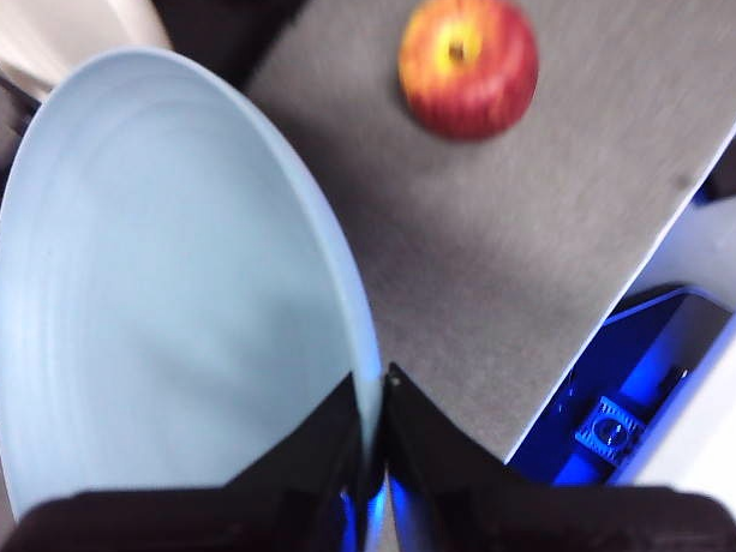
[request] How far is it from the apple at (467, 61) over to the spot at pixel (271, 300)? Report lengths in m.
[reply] 0.169 metres
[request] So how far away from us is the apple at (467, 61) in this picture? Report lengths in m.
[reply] 0.271 metres
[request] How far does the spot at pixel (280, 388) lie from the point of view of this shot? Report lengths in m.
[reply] 0.179 metres
